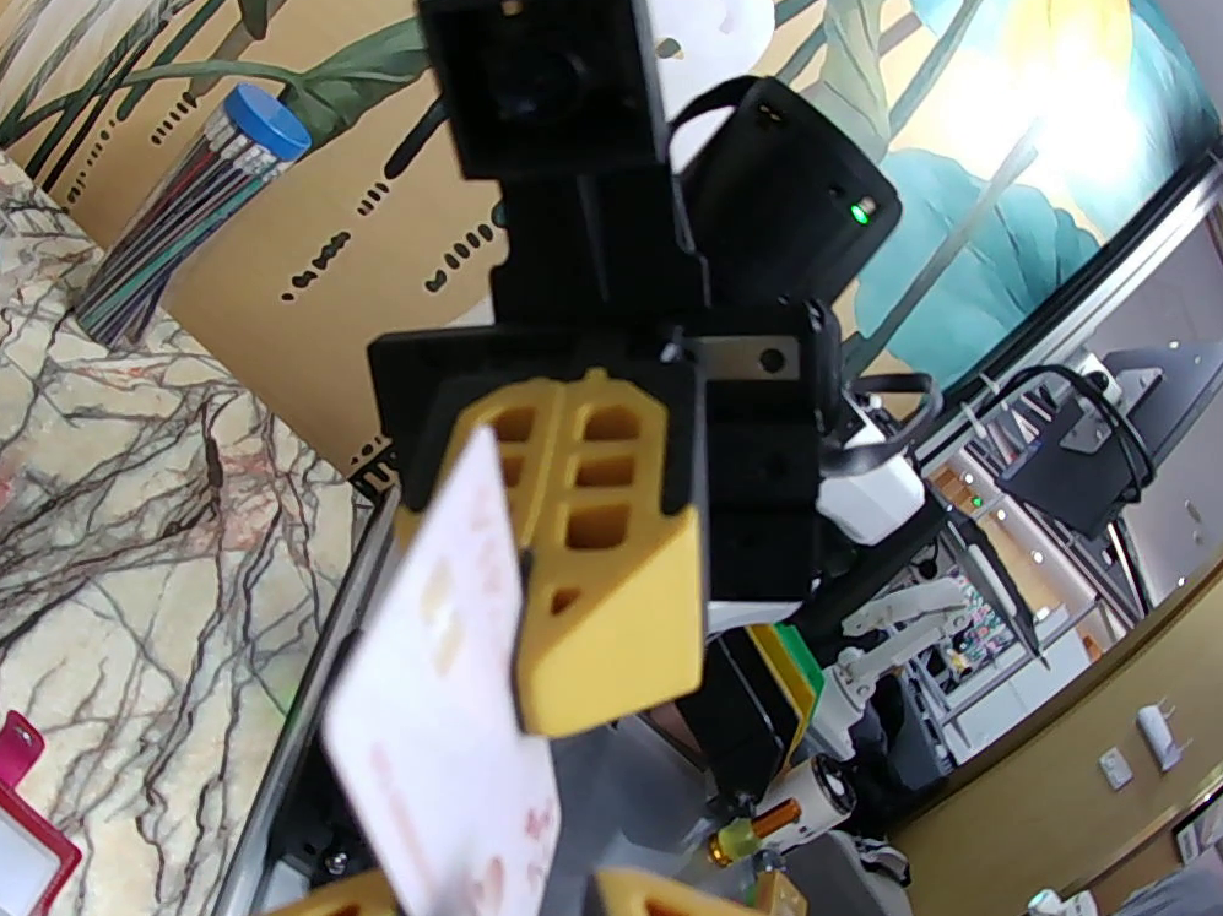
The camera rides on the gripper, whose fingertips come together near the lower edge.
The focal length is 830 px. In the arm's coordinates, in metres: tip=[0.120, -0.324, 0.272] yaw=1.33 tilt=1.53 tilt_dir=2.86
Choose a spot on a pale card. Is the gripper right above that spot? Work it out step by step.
Pale card: pixel (442, 727)
Where the gripper would land: (456, 875)
Error right in the picture ≈ -0.012 m
Error up in the picture ≈ 0.010 m
Picture right, in the arm's axes = (cos(yaw), sin(yaw)) = (cos(1.33), sin(1.33)) = (0.238, 0.971)
Picture up, in the arm's axes = (-sin(yaw), cos(yaw)) = (-0.971, 0.238)
Move = error right × picture right + error up × picture up = -0.012 × (0.238, 0.971) + 0.010 × (-0.971, 0.238) = (-0.013, -0.009) m
Target = tip + move = (0.120, -0.324) + (-0.013, -0.009) = (0.107, -0.333) m
Length of the move = √((-0.013)² + (-0.009)²) = 0.016 m
Lined up (within 0.02 m)? 0.016 < 0.02, so yes
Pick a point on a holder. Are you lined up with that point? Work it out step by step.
Holder: pixel (12, 748)
Where the gripper would land: (456, 875)
Error right in the picture ≈ -0.035 m
Error up in the picture ≈ 0.150 m
Picture right, in the arm's axes = (cos(yaw), sin(yaw)) = (cos(1.33), sin(1.33)) = (0.238, 0.971)
Picture up, in the arm's axes = (-sin(yaw), cos(yaw)) = (-0.971, 0.238)
Move = error right × picture right + error up × picture up = -0.035 × (0.238, 0.971) + 0.150 × (-0.971, 0.238) = (-0.154, 0.002) m
Target = tip + move = (0.120, -0.324) + (-0.154, 0.002) = (-0.034, -0.322) m
Length of the move = √((-0.154)² + 0.002²) = 0.154 m
Lined up (within 0.02 m)? 0.154 ≥ 0.02, so no
